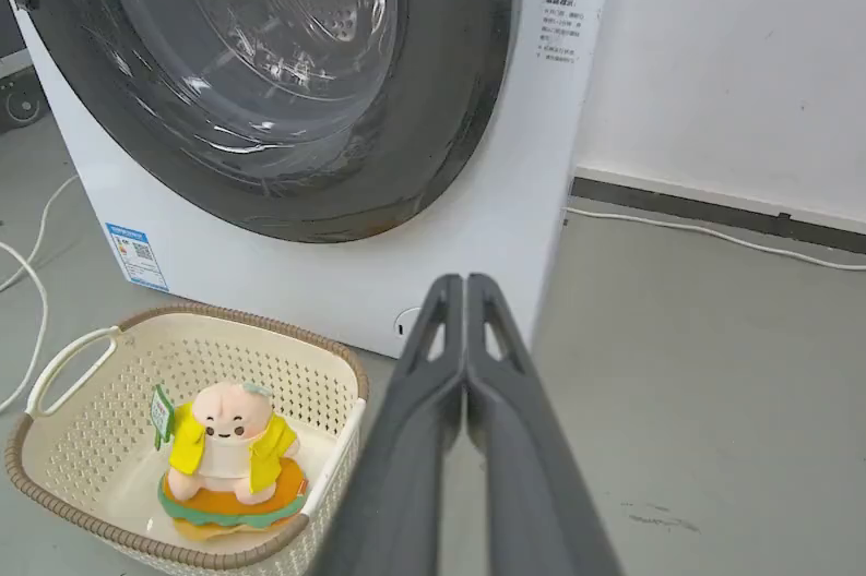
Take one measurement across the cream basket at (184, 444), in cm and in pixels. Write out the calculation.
True size ~ 25.7 cm
Edges: (137, 558), (240, 313)
Size in the image = sqrt((240 - 137)**2 + (558 - 313)**2) = 266 px
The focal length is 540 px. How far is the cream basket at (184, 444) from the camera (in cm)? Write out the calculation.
Depth = focal length * true size / size in the image = 540 * 25.7 / 266 = 52.2 cm
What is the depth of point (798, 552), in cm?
56.6
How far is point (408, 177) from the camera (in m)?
0.47
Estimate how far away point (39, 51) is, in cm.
57.2
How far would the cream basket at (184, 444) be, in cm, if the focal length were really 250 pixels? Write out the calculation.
Depth = focal length * true size / size in the image = 250 * 25.7 / 266 = 24.2 cm
